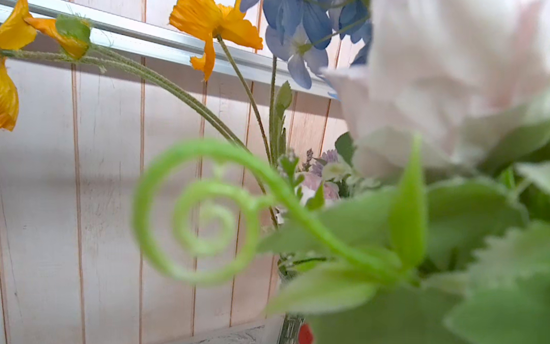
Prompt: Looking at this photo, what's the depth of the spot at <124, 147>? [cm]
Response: 45.5 cm

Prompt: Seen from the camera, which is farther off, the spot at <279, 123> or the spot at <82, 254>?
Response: The spot at <82, 254>

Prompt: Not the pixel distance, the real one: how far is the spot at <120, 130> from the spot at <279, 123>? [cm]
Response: 23.4 cm

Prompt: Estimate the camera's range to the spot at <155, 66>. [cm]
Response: 45.5 cm

